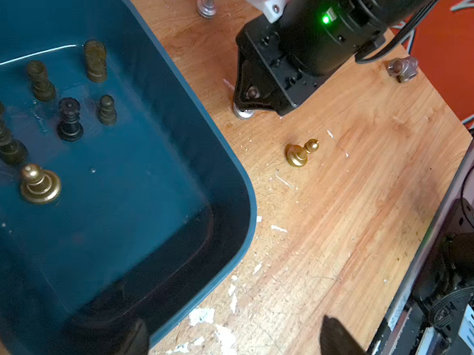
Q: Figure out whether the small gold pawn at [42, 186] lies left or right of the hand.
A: left
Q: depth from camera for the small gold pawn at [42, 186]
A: 7.6 inches
